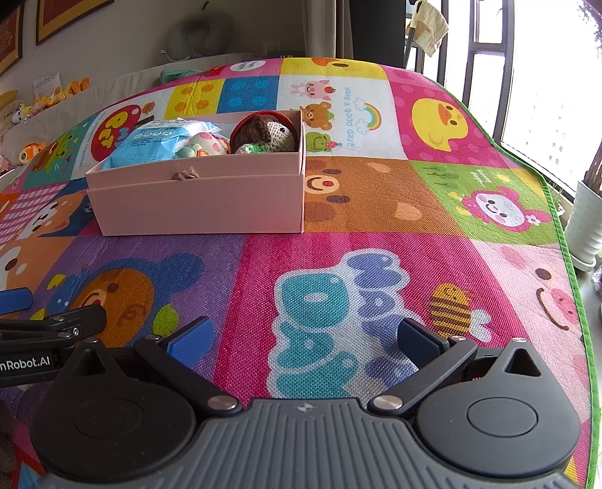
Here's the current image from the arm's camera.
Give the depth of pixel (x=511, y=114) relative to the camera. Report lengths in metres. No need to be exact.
1.76m
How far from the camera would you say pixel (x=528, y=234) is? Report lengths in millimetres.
243mm
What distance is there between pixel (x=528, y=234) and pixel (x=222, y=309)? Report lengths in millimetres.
317mm
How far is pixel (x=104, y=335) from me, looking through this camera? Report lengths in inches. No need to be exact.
5in
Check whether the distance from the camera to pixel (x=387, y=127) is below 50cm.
yes
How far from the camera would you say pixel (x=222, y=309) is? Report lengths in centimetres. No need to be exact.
16cm
